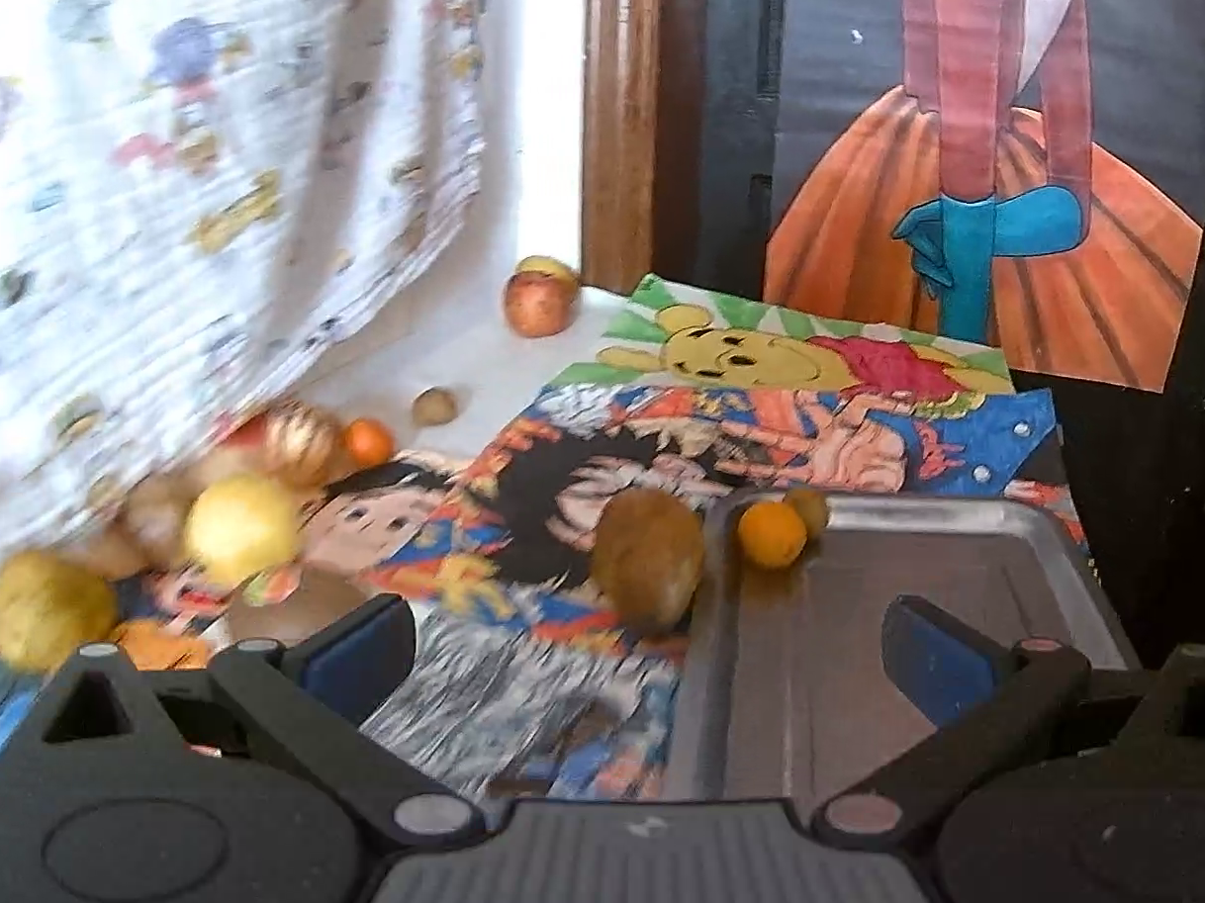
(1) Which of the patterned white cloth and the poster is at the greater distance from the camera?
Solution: The farther one is the poster.
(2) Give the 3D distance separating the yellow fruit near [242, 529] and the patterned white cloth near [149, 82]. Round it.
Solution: 0.21 m or so.
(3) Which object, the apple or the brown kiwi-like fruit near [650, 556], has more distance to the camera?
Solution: The apple, by depth.
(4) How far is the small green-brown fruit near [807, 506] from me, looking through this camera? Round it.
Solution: About 0.37 m from the camera.
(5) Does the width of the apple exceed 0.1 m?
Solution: No
